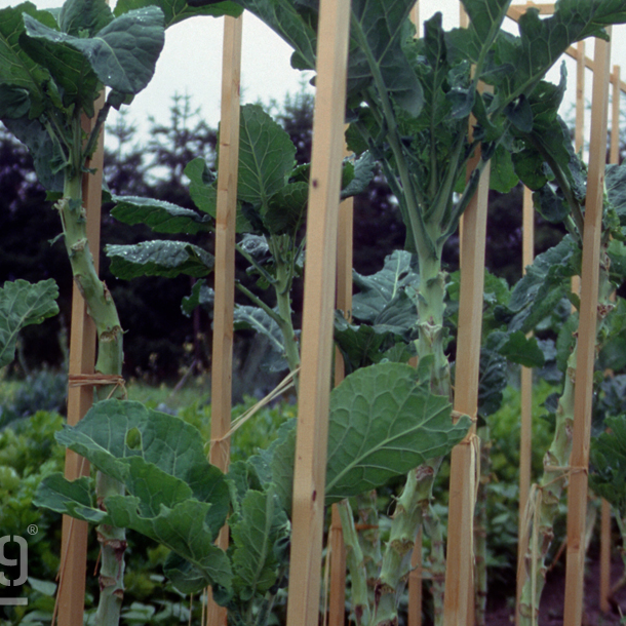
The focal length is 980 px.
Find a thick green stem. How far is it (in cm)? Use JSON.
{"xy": [429, 470], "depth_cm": 171.2}
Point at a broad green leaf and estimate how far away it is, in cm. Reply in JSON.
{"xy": [373, 432], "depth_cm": 151.1}
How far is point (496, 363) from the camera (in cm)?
217.5
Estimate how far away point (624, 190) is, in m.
2.259
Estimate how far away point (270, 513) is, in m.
1.483
